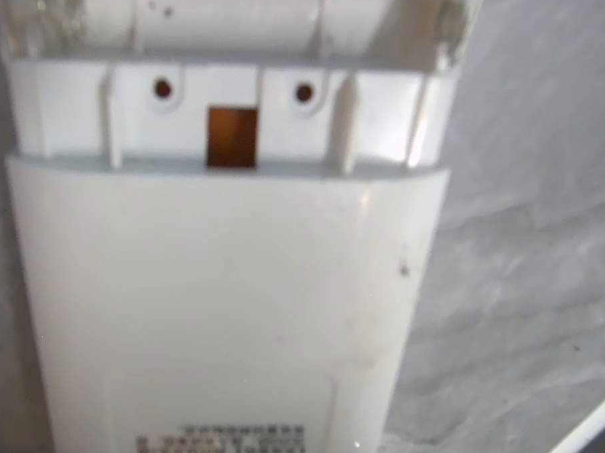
1. I'd like to know the distance between the spot at pixel (132, 430) and the spot at pixel (515, 81). Give it in inches.
2.9 in.
2. I'd like to know the distance between the spot at pixel (532, 209) and the spot at pixel (291, 451). Give it in inches.
2.2 in.
3. I'd like to know the distance between the spot at pixel (574, 368) and the spot at pixel (581, 409). Give it in inches.
0.5 in.
4. Which one is closer to the lens, the spot at pixel (515, 81) or the spot at pixel (581, 409), in this image?
The spot at pixel (515, 81).
